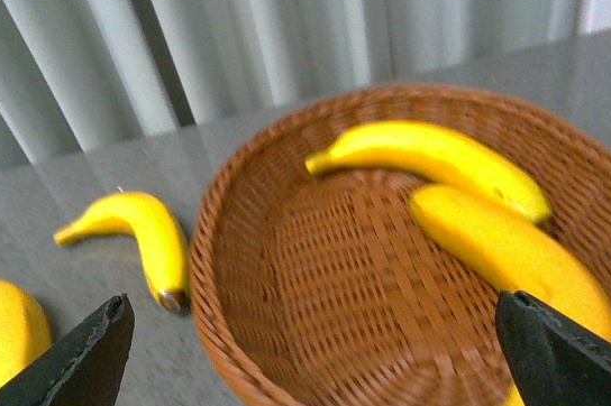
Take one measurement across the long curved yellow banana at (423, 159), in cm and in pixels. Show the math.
Physical span ≈ 16.2 cm
Edges: (334, 140), (537, 185)
Apparent span = √((537 - 334)² + (185 - 140)²) = 208 px
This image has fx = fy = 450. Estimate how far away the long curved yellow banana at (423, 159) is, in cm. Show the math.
Distance = focal length · physical span / apparent span = 450 · 16.2 / 208 = 35.0 cm
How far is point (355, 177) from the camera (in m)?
0.391
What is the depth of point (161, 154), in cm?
57.1
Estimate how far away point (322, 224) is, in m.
0.352
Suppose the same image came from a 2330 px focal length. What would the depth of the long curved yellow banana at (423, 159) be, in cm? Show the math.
Distance = focal length · physical span / apparent span = 2330 · 16.2 / 208 = 181.5 cm
